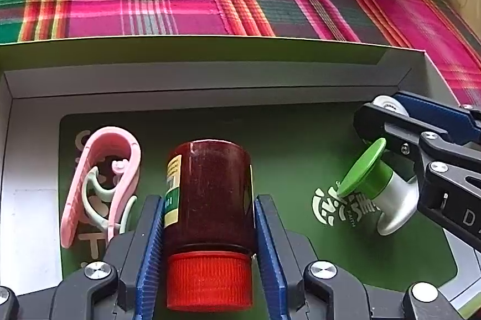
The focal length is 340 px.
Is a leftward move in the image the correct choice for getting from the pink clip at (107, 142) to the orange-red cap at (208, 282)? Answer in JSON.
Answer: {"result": "no"}
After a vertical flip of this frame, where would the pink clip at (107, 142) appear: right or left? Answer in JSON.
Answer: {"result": "left"}
